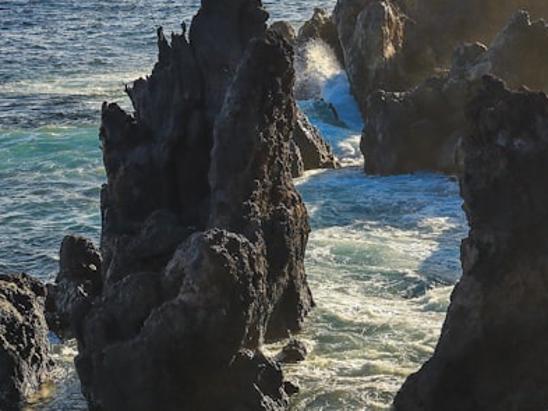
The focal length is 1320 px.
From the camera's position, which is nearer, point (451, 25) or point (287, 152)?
point (287, 152)

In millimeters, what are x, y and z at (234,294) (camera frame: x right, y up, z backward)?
(-902, -2085, -31035)

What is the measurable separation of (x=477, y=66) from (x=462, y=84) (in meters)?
2.46

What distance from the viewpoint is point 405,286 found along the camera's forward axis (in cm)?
4078

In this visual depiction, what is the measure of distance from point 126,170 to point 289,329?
6.65 meters

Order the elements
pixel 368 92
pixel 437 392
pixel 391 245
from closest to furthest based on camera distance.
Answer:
pixel 437 392 < pixel 391 245 < pixel 368 92

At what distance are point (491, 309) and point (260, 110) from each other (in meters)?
10.7

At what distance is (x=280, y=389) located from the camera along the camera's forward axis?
3234 centimetres

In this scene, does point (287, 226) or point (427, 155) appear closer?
point (287, 226)

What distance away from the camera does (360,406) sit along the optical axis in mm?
31746

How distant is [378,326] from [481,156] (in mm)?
8189

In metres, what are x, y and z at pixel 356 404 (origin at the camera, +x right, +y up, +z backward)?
(1.99, -4.81, -31.86)

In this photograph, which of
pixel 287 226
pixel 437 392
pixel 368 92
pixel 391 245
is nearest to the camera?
pixel 437 392

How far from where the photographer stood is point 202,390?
31.3 metres

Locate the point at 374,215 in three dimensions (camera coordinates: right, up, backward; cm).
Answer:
(375, -36, -4901)

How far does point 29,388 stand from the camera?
111 feet

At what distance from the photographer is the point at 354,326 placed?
123 feet

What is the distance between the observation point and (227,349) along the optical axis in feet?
102

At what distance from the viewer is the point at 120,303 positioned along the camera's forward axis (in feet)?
106

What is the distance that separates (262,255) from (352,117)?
112 ft

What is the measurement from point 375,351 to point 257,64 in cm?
883

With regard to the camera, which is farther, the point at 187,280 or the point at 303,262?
the point at 303,262

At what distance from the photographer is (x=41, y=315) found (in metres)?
35.5
